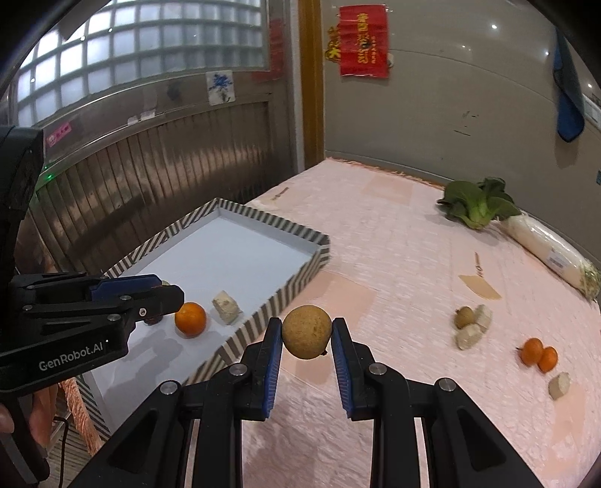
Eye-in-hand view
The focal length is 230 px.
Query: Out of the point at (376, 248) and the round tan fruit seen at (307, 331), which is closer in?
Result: The round tan fruit seen at (307, 331)
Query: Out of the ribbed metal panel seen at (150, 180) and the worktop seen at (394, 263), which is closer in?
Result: The worktop
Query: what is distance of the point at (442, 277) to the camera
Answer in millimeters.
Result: 271 millimeters
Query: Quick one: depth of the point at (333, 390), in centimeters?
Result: 17.7 centimeters
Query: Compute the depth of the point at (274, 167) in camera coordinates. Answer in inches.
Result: 26.4 inches
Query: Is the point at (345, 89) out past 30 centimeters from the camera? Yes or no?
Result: Yes
